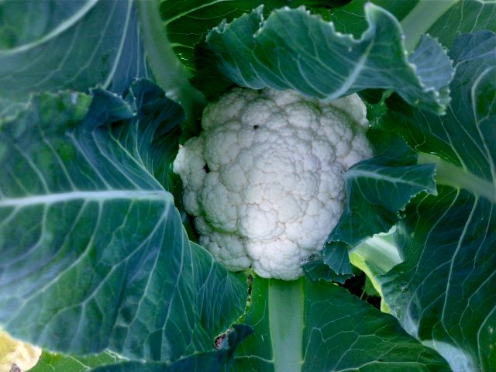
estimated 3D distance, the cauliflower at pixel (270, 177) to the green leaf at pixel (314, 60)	16.6 cm
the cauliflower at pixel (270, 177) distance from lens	72.1 cm
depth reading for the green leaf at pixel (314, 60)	57.6 cm
